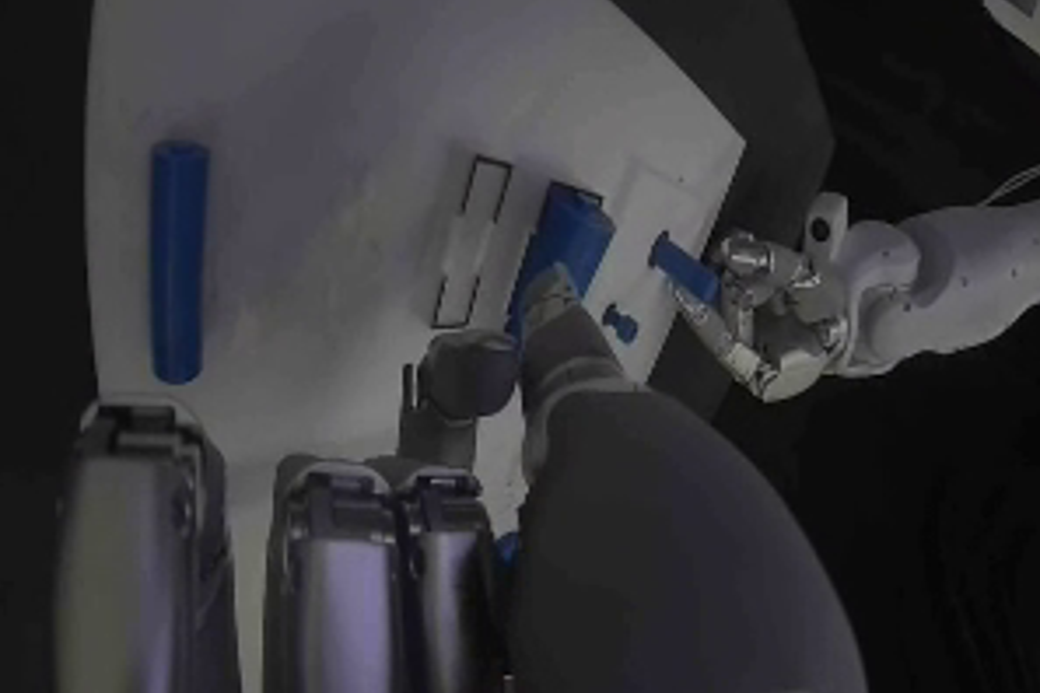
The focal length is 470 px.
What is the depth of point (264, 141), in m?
0.111
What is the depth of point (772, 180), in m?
0.387
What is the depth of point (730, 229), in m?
0.361
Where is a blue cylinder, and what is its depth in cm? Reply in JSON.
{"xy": [180, 169], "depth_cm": 8.8}
